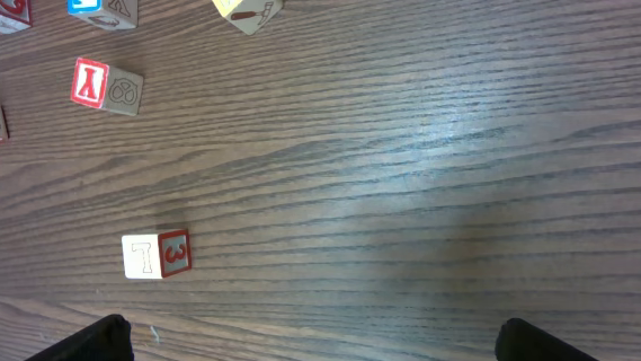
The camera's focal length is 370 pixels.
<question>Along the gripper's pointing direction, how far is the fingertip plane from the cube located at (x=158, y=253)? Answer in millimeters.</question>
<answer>Something like 127 millimetres.</answer>
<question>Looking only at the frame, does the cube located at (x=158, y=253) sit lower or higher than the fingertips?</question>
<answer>The cube located at (x=158, y=253) is higher in the frame.</answer>
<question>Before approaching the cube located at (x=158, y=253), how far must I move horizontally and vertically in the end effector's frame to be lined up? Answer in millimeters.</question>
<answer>Shift 107 millimetres left and 56 millimetres down.</answer>
